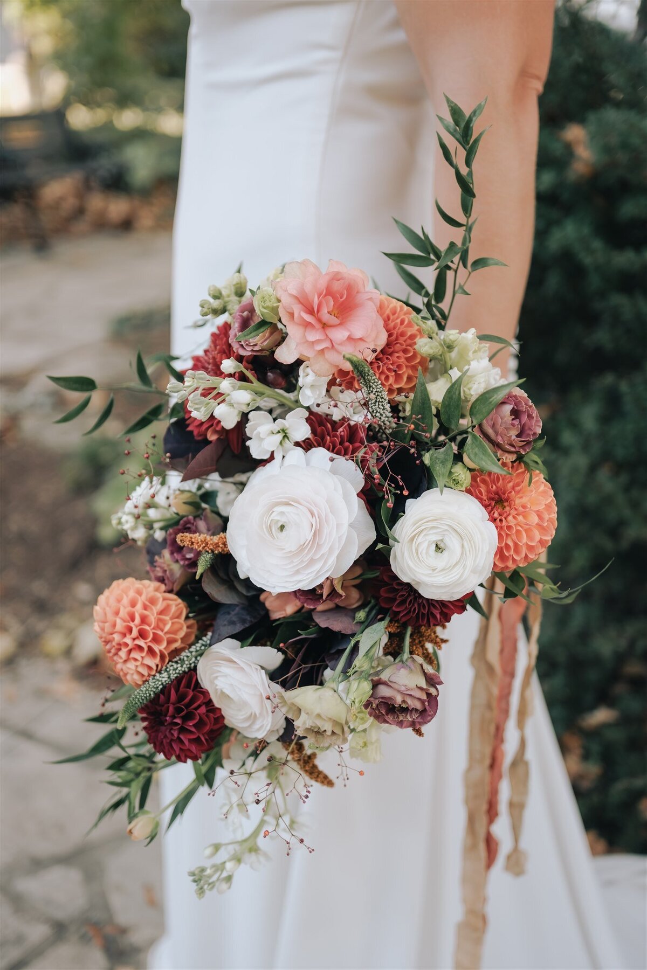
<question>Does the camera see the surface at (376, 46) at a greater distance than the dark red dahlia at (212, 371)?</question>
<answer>Yes</answer>
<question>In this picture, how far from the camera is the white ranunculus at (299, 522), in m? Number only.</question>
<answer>0.70</answer>
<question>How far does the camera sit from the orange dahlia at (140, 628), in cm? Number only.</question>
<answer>78</answer>
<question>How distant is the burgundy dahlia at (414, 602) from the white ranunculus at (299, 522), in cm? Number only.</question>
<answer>10</answer>
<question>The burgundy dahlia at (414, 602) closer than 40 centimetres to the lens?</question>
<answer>No</answer>
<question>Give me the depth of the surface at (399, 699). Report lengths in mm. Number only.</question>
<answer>722</answer>
